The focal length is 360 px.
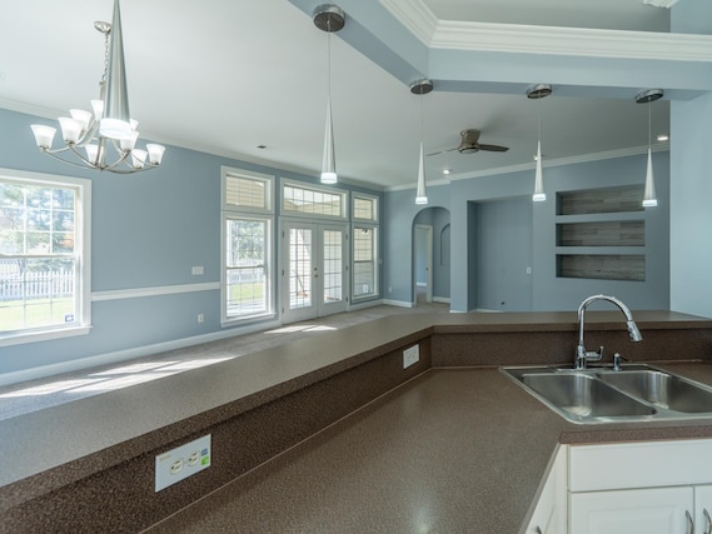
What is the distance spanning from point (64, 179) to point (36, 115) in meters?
0.66

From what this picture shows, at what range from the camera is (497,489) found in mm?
857

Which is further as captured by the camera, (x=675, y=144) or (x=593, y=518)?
(x=675, y=144)

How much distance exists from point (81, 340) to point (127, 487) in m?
4.28

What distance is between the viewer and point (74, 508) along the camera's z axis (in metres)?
0.64

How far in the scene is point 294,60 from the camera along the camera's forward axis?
2.84 m

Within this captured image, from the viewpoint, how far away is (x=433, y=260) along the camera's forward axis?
950cm

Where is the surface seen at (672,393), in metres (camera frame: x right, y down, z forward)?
(1.44, 0.58, 1.67)

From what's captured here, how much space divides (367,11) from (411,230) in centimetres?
673

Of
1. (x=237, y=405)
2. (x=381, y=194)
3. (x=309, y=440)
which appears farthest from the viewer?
(x=381, y=194)

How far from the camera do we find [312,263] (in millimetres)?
6999

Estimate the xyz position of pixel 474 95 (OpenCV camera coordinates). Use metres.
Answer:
(1.12, -1.62, 3.46)

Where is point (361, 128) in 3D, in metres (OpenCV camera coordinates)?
(0.06, -1.69, 4.44)

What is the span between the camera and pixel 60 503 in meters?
0.62

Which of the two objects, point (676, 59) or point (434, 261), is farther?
point (434, 261)

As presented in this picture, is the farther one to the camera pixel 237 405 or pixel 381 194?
pixel 381 194

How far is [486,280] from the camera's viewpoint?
734 centimetres

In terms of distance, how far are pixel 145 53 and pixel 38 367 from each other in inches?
130

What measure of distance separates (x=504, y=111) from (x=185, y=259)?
14.3ft

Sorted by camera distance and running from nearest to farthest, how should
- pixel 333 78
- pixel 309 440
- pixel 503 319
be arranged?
1. pixel 309 440
2. pixel 503 319
3. pixel 333 78

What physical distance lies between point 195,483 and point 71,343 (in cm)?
423

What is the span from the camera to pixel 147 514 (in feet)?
2.42

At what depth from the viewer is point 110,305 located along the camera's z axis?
428 cm
